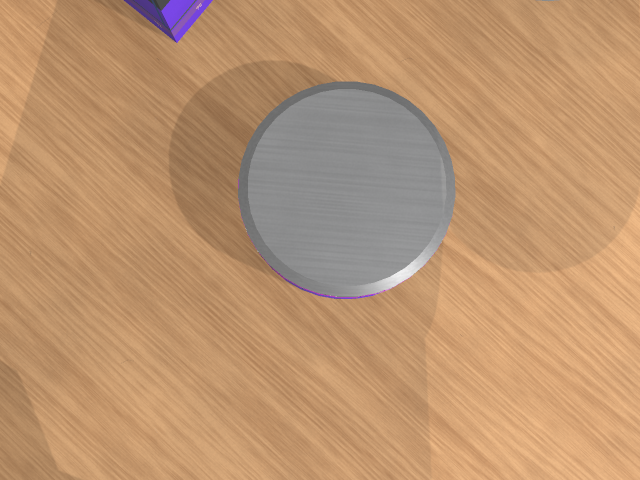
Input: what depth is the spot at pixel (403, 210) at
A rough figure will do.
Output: Somewhere near 42 cm.
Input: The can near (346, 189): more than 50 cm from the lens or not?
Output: nope
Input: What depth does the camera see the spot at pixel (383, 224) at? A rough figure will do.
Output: Somewhere near 42 cm.
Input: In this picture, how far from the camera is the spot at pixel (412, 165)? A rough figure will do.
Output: Somewhere near 42 cm.
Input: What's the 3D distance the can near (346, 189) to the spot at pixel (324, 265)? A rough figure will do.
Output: 3 cm or so.
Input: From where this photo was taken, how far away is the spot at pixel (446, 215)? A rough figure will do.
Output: It's 42 cm away.
